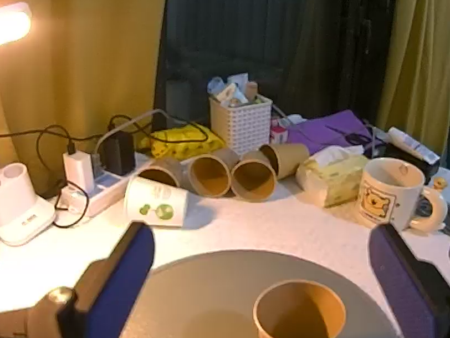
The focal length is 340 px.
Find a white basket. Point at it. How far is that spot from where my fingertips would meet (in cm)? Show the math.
Where the fingertips would meet: pixel (257, 229), depth: about 13.1 cm
White basket: pixel (244, 128), depth: about 65.8 cm
Ahead = object depth - fingertip depth = 65.8 - 13.1 = 52.7 cm
Right of the fingertips: about -2.7 cm
Down from the fingertips: about -5.9 cm
Total distance = sqrt(ahead^2 + right^2 + down^2) = sqrt(52.7^2 + (-2.7)^2 + (-5.9)^2) = 53.1 cm
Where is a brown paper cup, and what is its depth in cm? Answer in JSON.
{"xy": [299, 316], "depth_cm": 28.2}
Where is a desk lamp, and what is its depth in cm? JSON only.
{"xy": [16, 211], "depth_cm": 40.4}
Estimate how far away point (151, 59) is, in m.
0.550
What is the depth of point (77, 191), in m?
0.474
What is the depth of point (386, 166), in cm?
53.0
